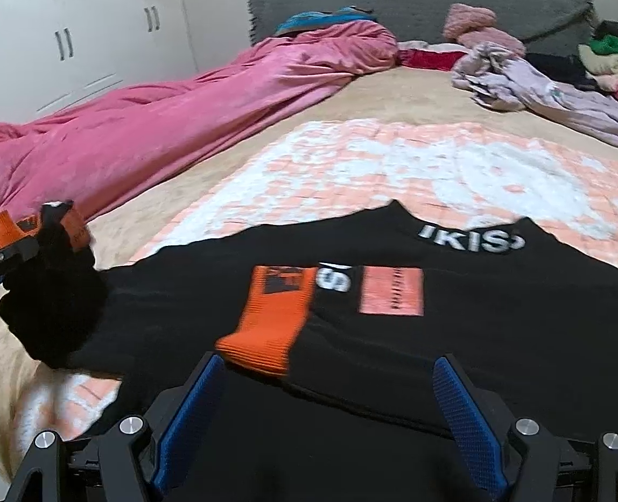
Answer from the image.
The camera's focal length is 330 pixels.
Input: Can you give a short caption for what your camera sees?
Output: A black long-sleeved top with orange cuffs is spread out on a bed in front of a two-fingered gripper.
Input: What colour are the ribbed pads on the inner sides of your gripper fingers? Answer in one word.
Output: Blue
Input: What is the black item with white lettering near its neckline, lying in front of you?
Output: A long-sleeved top
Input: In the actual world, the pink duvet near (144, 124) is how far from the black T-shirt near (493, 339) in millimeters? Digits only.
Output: 668
